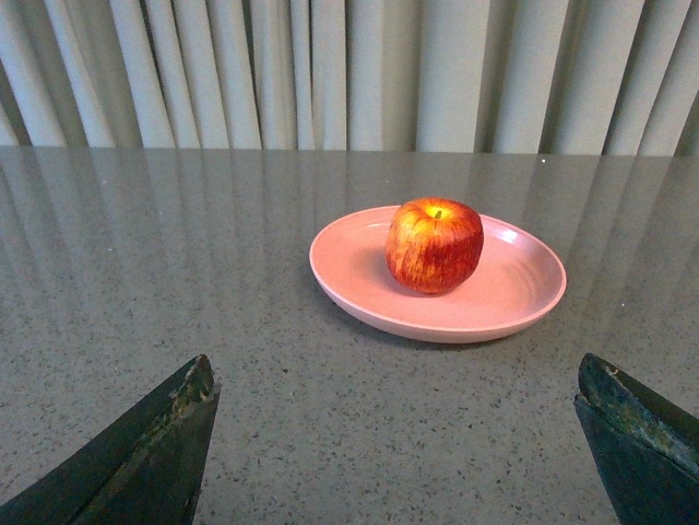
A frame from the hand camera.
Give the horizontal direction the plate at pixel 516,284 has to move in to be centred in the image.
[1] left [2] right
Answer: [1]
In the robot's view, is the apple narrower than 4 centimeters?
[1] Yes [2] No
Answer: [2]
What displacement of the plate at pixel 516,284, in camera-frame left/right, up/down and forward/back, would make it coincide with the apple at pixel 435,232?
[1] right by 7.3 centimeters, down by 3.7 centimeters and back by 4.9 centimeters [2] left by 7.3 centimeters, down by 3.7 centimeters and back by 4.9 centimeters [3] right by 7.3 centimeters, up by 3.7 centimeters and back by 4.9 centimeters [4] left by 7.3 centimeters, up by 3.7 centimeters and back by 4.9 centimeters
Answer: [4]
